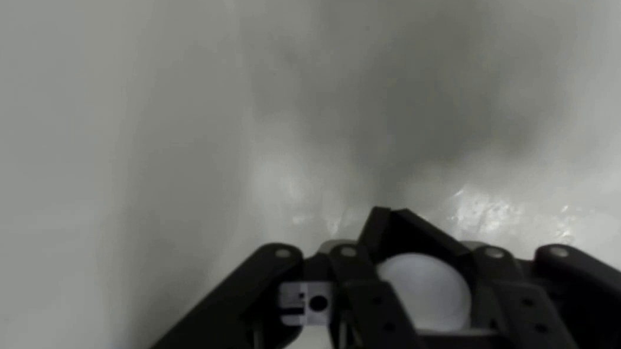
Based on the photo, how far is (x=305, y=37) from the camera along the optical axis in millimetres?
157

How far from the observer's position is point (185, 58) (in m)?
0.164

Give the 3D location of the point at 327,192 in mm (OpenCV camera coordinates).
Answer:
(7, 7, 181)

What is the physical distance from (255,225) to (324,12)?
0.093 metres

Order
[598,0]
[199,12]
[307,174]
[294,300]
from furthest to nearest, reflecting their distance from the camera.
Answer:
1. [307,174]
2. [199,12]
3. [598,0]
4. [294,300]

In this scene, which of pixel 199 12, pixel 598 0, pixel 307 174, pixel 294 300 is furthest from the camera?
pixel 307 174

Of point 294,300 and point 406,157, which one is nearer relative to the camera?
point 294,300

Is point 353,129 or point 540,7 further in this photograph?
point 353,129

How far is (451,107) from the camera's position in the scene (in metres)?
0.159

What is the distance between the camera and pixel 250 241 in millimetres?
193

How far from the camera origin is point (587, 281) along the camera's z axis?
109mm

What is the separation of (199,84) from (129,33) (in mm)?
31

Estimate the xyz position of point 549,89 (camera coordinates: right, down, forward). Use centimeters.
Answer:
(8.2, -2.9, 15.1)

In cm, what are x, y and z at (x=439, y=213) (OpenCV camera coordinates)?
(5.2, 1.6, 17.7)

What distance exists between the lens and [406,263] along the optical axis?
0.118 m

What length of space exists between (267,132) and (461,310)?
4.04 inches

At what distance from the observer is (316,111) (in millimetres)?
167

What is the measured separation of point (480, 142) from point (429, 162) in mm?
20

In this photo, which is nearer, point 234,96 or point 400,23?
point 400,23

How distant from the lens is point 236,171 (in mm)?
181

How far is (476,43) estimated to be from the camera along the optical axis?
14.8cm

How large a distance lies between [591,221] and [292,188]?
11.7 centimetres

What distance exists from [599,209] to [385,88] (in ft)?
0.306
